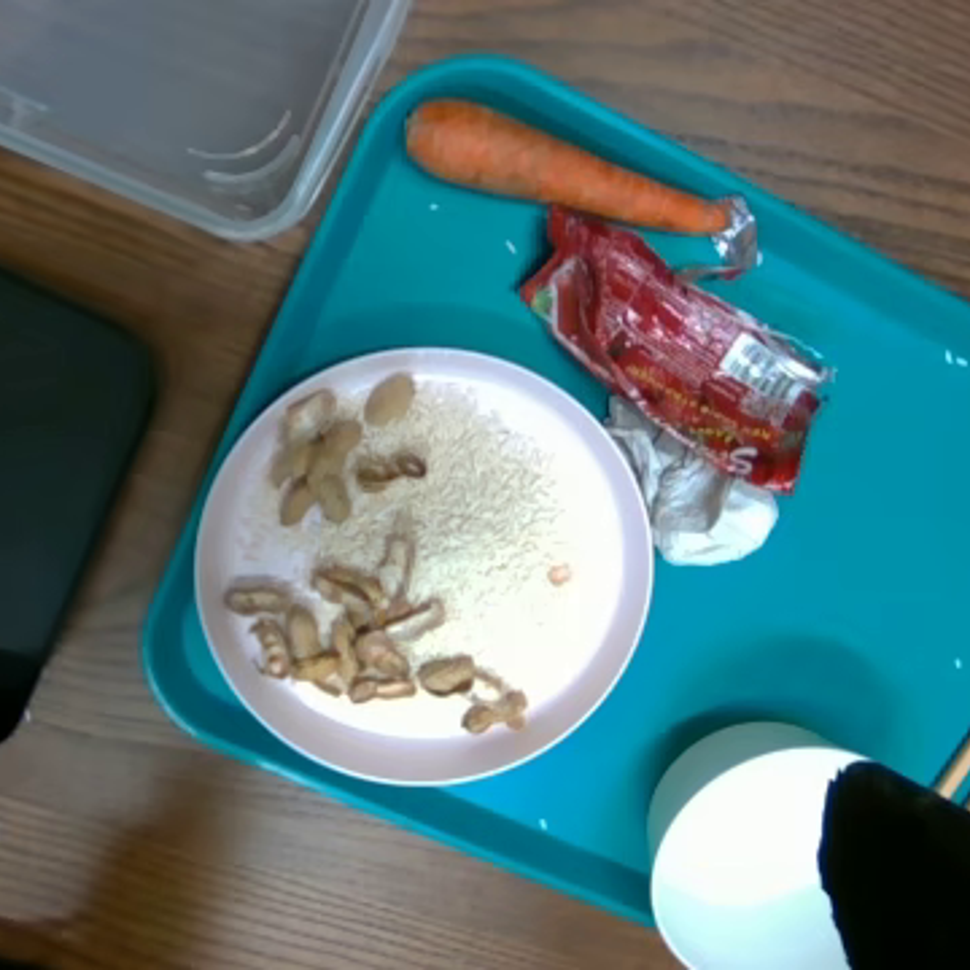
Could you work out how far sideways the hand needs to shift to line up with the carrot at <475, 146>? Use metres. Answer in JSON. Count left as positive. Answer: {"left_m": -0.024}
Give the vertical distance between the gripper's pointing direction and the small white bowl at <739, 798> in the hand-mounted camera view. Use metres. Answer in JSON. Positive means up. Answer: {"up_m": -0.229}
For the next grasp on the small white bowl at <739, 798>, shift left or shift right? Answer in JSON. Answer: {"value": "right"}
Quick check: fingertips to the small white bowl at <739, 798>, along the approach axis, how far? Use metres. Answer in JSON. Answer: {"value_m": 0.223}
